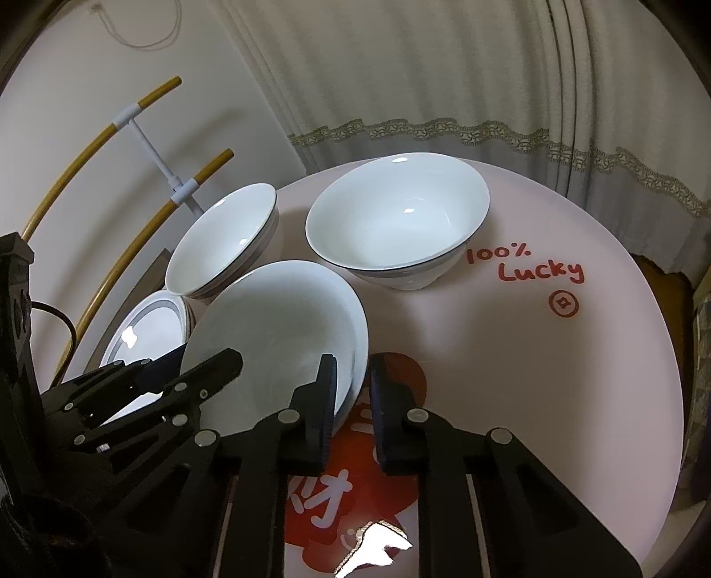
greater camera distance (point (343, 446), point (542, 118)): point (542, 118)
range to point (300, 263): 6.1 inches
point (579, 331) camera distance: 5.1 inches
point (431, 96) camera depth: 32.0 inches
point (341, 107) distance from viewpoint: 42.6 inches
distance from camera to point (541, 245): 6.8 inches
